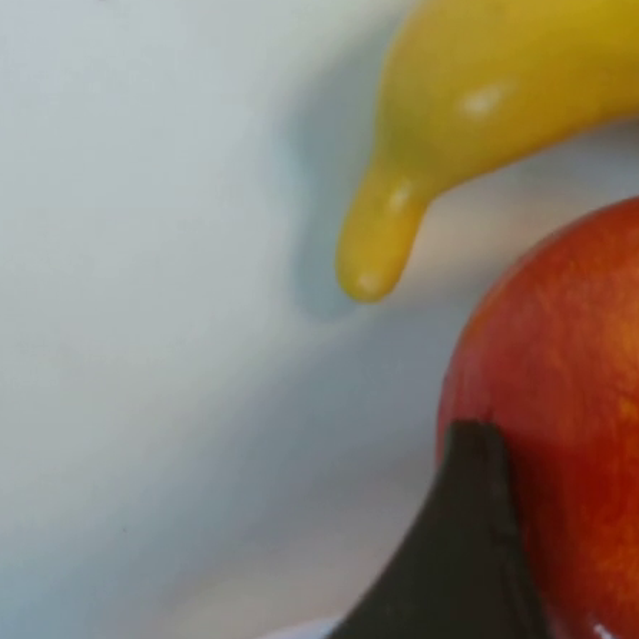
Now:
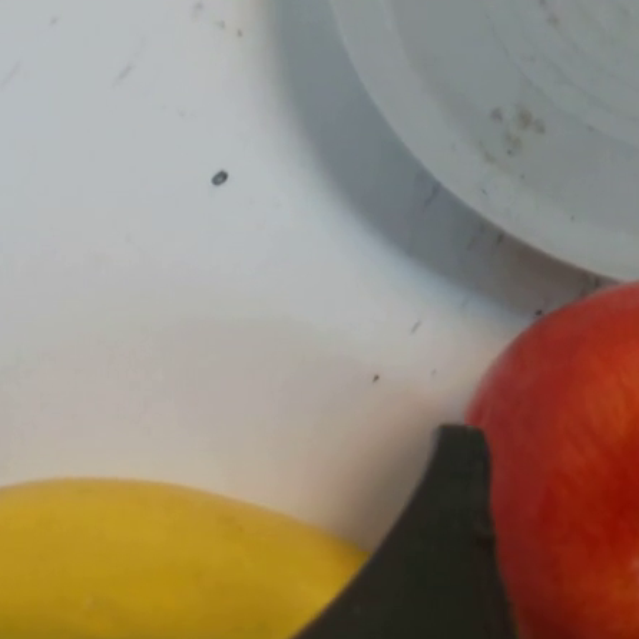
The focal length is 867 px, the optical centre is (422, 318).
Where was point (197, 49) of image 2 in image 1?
out of view
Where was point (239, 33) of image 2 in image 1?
out of view
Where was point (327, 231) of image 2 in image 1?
out of view
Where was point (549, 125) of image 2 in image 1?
out of view
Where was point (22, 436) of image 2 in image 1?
out of view
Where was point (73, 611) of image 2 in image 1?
out of view
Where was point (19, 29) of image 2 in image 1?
out of view
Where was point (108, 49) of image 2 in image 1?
out of view
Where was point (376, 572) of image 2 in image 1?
on the gripper
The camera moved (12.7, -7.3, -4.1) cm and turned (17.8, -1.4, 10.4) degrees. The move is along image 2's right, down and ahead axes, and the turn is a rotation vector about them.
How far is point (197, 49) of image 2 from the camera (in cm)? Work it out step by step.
Same point in image 1: out of view, so can't triangulate
Estimated depth ≈ 23.4 cm
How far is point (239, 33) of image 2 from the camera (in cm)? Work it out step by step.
Same point in image 1: out of view, so can't triangulate
Estimated depth ≈ 23.4 cm
